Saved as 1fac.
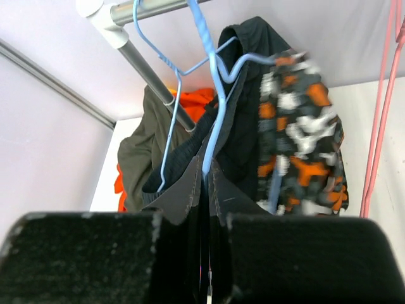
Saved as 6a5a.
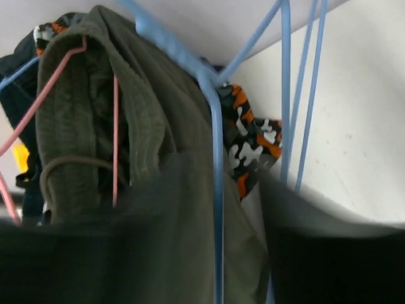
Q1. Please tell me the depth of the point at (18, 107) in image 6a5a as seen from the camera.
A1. Approximately 13.7 in.

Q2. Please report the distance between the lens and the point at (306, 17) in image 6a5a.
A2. It's about 22.7 in away.

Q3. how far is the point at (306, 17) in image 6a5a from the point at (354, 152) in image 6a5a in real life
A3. Roughly 11.0 in.

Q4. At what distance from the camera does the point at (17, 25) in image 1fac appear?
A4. About 24.7 in from the camera.

